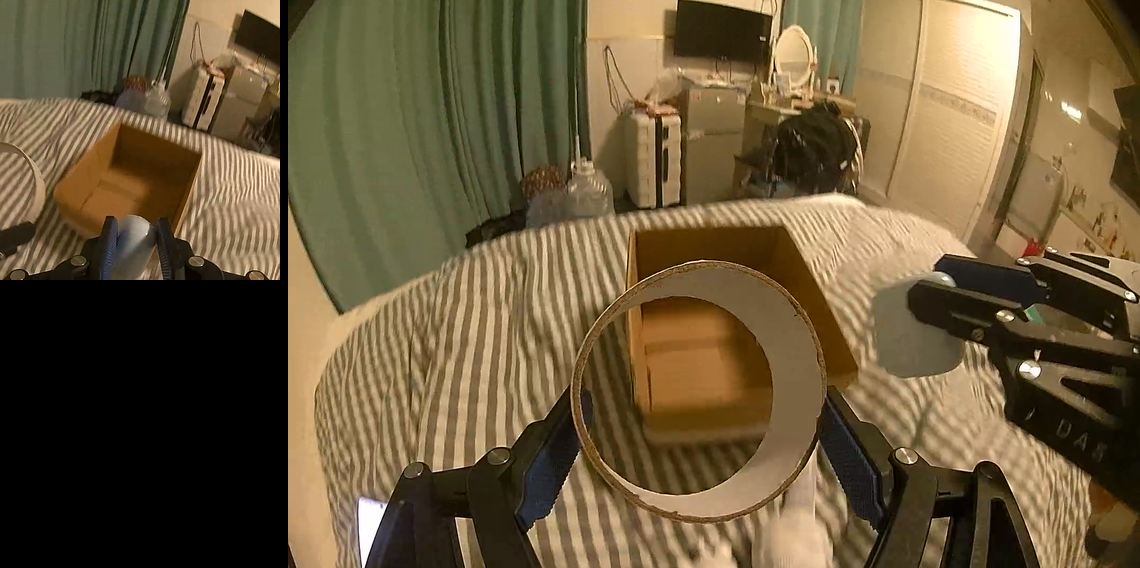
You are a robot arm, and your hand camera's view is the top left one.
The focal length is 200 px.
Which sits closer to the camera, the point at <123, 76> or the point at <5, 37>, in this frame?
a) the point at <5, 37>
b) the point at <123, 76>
a)
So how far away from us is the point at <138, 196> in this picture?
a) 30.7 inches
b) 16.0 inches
b)
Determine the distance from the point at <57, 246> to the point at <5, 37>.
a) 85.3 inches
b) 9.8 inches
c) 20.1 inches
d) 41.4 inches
d)
